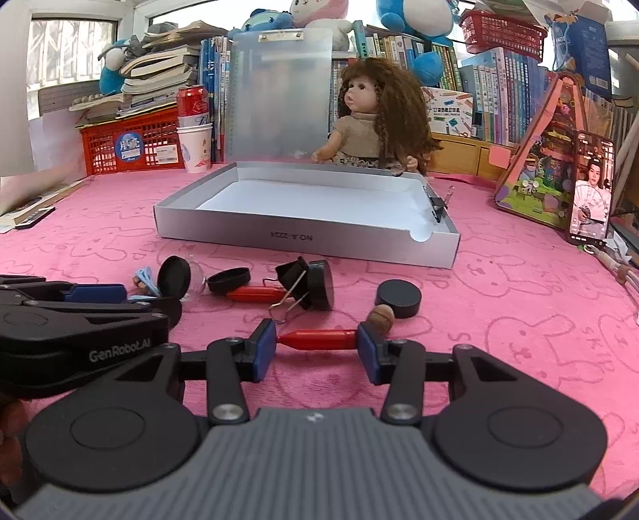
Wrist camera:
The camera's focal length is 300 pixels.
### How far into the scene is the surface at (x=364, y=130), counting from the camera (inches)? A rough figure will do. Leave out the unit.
19

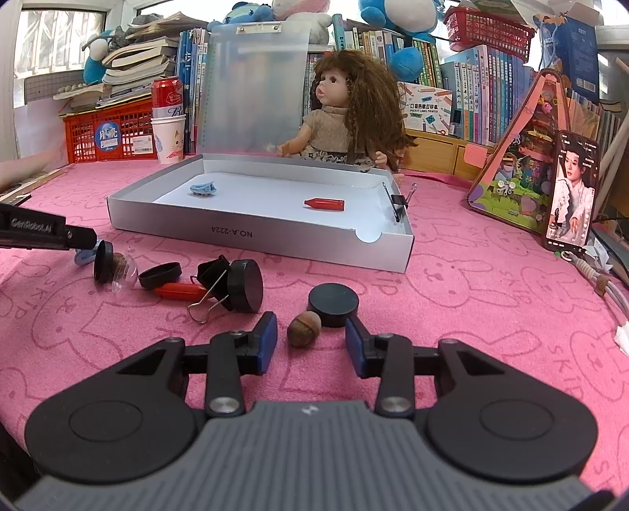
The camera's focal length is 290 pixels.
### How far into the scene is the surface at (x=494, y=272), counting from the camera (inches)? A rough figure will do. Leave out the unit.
10

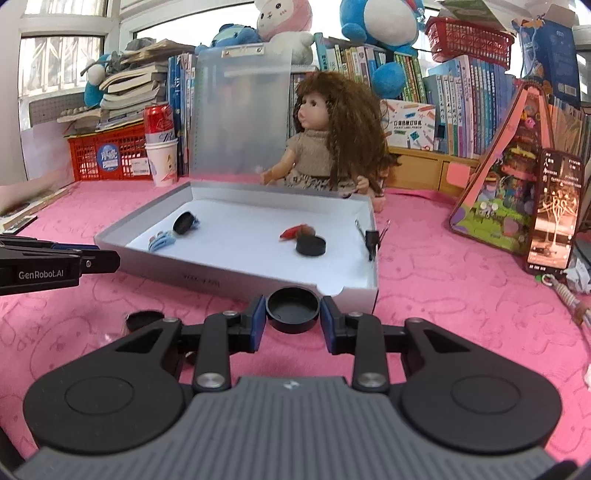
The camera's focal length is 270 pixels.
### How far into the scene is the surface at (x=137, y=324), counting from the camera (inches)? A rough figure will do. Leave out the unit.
7

